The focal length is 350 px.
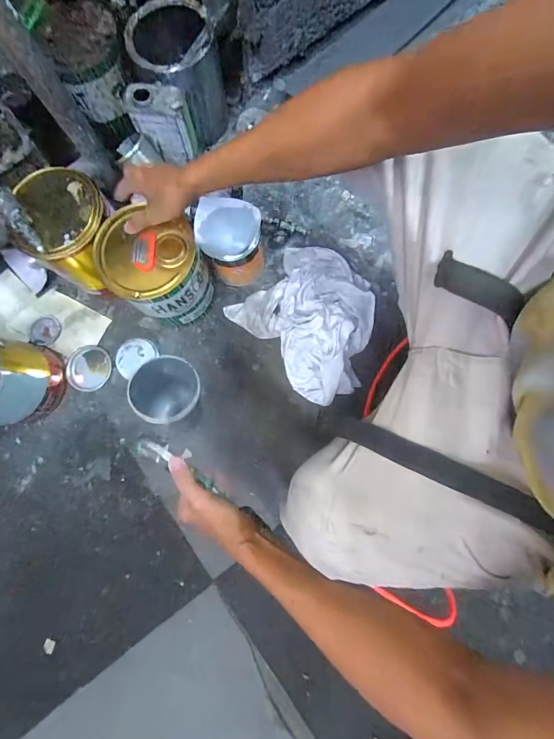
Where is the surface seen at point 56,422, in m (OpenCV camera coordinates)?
(-0.453, 0.107, 0.703)

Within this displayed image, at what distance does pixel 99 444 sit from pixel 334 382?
1.560ft

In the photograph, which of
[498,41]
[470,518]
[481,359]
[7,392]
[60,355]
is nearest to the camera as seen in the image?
[498,41]

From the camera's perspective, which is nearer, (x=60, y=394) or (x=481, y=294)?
(x=481, y=294)

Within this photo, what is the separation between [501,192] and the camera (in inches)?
14.89

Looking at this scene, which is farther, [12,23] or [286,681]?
[286,681]

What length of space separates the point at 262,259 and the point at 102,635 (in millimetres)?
774

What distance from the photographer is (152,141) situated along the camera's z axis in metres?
0.661

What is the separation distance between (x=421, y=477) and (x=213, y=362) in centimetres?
47.8

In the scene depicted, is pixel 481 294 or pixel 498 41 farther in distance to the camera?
pixel 481 294

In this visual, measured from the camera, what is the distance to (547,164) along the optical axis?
0.380 meters

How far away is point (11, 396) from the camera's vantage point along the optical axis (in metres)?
0.641

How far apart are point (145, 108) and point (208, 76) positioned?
14.4 centimetres

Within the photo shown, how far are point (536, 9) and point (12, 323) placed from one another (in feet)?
2.926

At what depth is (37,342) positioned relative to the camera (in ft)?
2.325

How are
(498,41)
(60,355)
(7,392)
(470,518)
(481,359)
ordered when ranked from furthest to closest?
(60,355), (7,392), (481,359), (470,518), (498,41)

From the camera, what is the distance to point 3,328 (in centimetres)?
71.1

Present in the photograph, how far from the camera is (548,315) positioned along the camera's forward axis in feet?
0.926

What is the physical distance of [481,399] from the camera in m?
0.366

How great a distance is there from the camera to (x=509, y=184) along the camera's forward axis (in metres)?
0.378

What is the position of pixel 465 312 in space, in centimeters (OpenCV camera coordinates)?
(19.8, -6.2, 37.8)

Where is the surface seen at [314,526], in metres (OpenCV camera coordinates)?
(0.033, 0.142, 0.335)

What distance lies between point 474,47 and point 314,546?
40.9 cm
